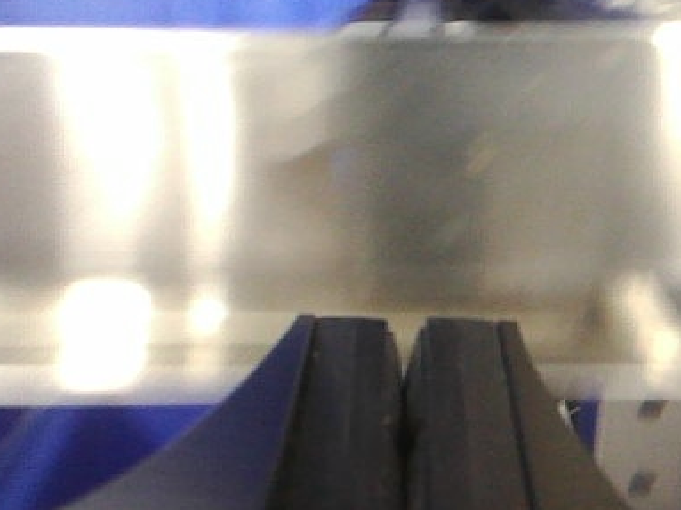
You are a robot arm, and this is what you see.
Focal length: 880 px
### Depth reading at the point at x=653, y=75 (meters)? No need to be exact.
Roughly 0.22m.

### What's the depth to the point at x=104, y=272 (meters)? No need to be exact.
Roughly 0.26m.

### Which one's further back, the steel rail near x=285, y=196 or the point at x=530, y=420?
The steel rail near x=285, y=196.

### Say which is more distant from the camera: the point at x=178, y=144 or the point at x=386, y=393.
The point at x=178, y=144.

